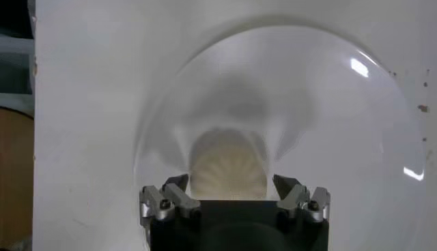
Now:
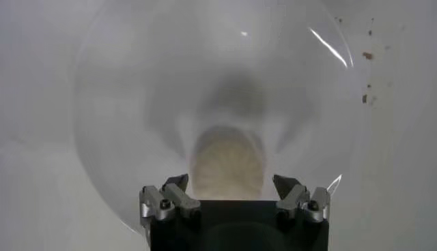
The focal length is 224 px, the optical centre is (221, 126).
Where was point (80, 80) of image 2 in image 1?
[142, 164]
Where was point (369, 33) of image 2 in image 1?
[424, 84]
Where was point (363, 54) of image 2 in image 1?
[418, 106]
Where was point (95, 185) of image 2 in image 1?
out of view
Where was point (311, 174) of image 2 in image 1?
[369, 234]
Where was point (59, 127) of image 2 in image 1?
[118, 206]
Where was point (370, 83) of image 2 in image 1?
[426, 136]
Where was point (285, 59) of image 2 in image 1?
[341, 121]
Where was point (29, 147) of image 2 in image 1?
[90, 228]
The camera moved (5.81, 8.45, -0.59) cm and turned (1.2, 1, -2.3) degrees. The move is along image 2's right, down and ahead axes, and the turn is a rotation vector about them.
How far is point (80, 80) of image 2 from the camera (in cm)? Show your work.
Same point in image 1: (142, 164)
Lens distortion: small
Without the rotation = (142, 164) rotated by (-1.2, -1, 2.3) degrees = (136, 166)
Parallax in y = 166 - 80 = 86 px
Pixels from centre = 166 - 126 = 40 px
Depth = (focal length × move down - pixels from centre × move ahead) / parallax = (224 × 8.45 - 40 × (-0.59)) / 86 = (1892.8 - (-23.6)) / 86 = 1916.4 / 86 = 22.3 cm
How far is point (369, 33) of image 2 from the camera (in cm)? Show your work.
Same point in image 1: (424, 84)
Lens distortion: small
Without the rotation = (424, 84) rotated by (-1.2, -1, 2.3) degrees = (418, 97)
Parallax in y = 97 - 33 = 64 px
Pixels from centre = 97 - 126 = -29 px
Depth = (focal length × move down - pixels from centre × move ahead) / parallax = (224 × 8.45 - (-29) × (-0.59)) / 64 = (1892.8 - 17.11) / 64 = 1875.69 / 64 = 29.3 cm
